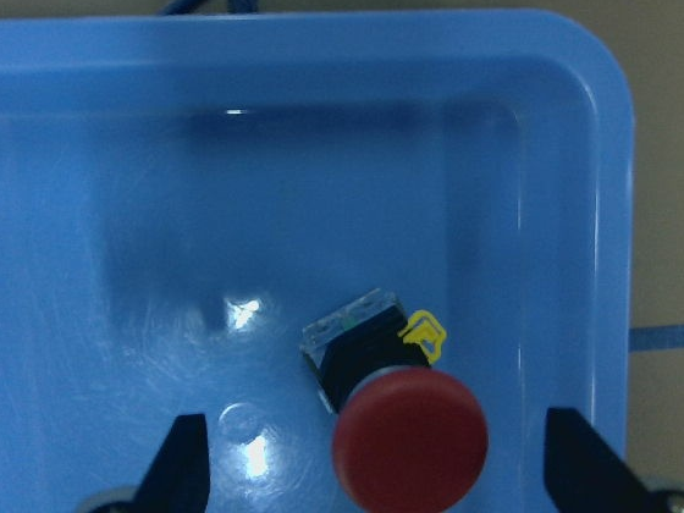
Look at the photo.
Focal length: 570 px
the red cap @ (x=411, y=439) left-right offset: Right: 0.6 cm.
